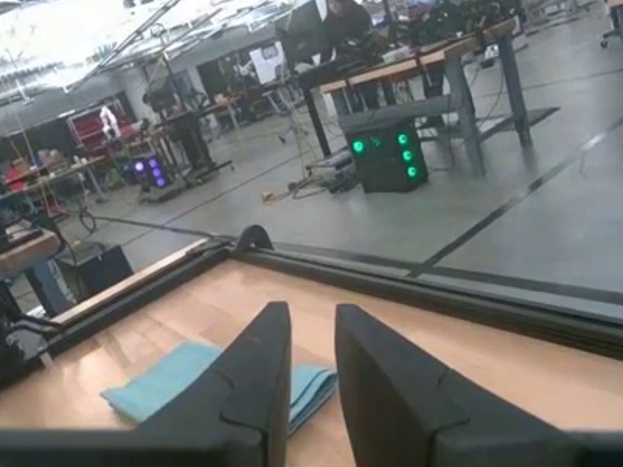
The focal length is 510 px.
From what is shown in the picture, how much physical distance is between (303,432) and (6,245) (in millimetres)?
1982

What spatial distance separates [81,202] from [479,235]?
388.3 centimetres

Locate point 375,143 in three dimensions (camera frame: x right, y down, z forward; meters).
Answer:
(0.437, -0.631, 3.595)

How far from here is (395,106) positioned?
364.7cm

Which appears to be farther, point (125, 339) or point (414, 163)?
point (414, 163)

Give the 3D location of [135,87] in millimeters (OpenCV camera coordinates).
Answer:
(-1751, -1453, 4894)

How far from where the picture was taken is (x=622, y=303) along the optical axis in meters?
1.772

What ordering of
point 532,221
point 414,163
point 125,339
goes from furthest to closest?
point 414,163 → point 532,221 → point 125,339

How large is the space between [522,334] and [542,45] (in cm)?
448.5

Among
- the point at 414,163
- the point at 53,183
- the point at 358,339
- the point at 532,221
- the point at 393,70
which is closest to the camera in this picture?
the point at 358,339

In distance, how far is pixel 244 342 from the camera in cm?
8.2

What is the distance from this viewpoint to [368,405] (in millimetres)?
81

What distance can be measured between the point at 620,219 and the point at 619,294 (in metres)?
0.611

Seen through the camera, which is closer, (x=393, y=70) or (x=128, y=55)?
(x=393, y=70)

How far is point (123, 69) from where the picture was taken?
189.69 inches

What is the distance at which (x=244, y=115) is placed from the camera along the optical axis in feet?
16.763

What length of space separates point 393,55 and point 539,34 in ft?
4.843

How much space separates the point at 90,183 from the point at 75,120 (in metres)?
0.632

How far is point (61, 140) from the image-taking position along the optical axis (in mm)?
4698

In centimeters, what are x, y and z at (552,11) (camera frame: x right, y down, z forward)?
(190.8, -177.0, 419.5)

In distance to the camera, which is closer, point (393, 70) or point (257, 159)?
point (393, 70)

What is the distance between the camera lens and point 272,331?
0.087m

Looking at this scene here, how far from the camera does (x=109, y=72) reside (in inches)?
188.17
